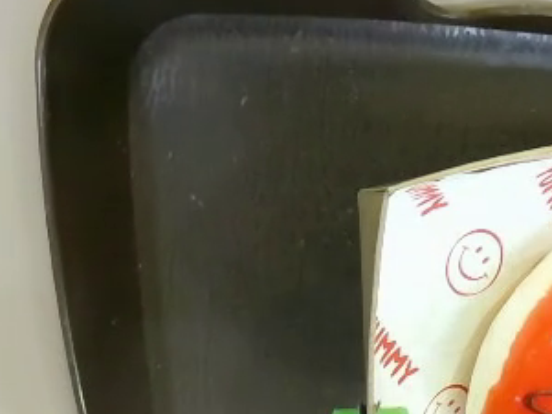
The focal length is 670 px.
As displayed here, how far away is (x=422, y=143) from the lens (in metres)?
0.200

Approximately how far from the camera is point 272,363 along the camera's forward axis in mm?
226

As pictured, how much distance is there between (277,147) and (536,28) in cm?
8.7

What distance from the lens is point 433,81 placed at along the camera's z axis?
19.5 cm

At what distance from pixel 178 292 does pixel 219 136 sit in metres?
0.054

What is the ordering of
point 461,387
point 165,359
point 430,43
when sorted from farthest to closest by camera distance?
point 165,359, point 430,43, point 461,387

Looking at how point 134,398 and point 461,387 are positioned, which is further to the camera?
point 134,398

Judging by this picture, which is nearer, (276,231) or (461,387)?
(461,387)

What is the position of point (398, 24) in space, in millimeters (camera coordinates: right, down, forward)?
(35, -54, 189)

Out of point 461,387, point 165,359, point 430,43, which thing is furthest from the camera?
point 165,359

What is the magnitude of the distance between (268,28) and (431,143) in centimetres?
6.1

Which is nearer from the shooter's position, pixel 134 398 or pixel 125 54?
pixel 125 54

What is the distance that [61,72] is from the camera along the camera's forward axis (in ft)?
0.619

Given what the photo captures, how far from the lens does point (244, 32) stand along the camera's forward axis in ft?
0.631

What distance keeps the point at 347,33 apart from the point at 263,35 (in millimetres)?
25

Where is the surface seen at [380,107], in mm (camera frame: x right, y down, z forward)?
(31, -30, 197)

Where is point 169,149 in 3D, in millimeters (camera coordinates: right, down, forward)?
(-33, -18, 206)

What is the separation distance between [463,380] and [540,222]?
4.3 cm

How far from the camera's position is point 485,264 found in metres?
0.147

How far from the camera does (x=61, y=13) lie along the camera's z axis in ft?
0.594

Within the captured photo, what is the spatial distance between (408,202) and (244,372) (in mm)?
115

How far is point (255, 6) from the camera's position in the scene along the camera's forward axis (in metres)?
0.186

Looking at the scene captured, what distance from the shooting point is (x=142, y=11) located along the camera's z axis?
18.5 cm
